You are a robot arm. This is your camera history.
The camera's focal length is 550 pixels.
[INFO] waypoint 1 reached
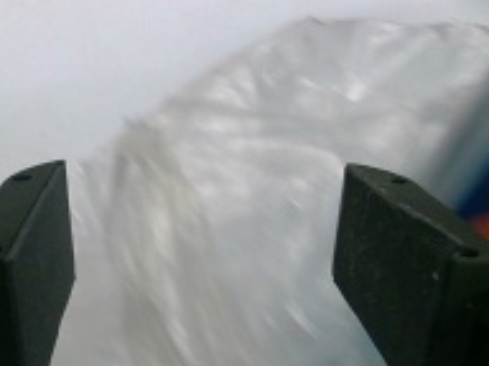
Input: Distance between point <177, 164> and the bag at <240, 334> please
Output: 3.7 in
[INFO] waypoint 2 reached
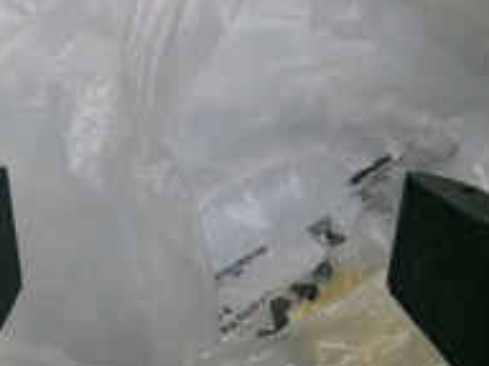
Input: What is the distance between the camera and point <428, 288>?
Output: 4.0 in
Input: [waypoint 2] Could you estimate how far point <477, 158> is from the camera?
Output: 10.0 in
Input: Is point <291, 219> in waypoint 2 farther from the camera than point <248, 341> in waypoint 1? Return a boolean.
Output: true
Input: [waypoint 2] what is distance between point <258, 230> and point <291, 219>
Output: 0.7 in
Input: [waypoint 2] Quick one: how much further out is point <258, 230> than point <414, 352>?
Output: 4.2 in
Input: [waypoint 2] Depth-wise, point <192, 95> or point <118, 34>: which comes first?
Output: point <118, 34>
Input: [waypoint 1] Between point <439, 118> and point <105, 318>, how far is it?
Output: 8.3 in
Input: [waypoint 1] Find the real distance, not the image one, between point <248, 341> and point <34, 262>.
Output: 5.7 in
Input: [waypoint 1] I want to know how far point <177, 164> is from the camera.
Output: 10.7 in
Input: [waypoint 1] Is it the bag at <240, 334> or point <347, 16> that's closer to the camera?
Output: the bag at <240, 334>
